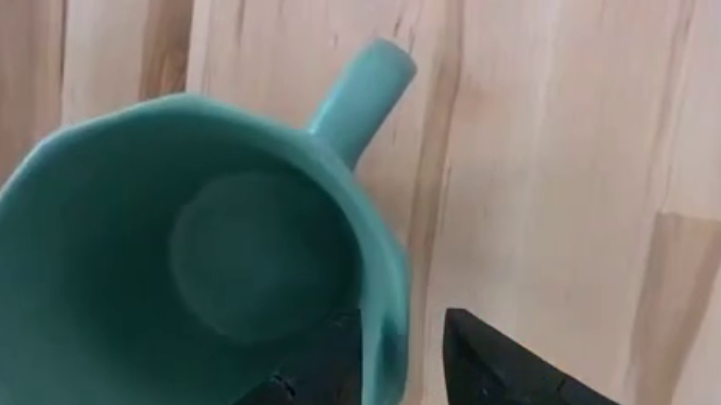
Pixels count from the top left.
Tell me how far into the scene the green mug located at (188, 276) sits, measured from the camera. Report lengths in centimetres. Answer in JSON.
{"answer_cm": 18.8}
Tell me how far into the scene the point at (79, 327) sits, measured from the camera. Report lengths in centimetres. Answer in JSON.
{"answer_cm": 13.0}
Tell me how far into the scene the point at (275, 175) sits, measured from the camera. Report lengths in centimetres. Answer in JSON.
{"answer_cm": 18.6}
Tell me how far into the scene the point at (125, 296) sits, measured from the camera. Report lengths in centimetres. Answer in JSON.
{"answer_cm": 15.2}
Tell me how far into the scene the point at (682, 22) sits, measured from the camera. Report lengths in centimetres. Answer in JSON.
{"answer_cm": 19.9}
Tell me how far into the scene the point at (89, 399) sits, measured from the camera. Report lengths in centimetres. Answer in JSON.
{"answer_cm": 12.1}
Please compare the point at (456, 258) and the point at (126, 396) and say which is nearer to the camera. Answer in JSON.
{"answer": "point at (126, 396)"}
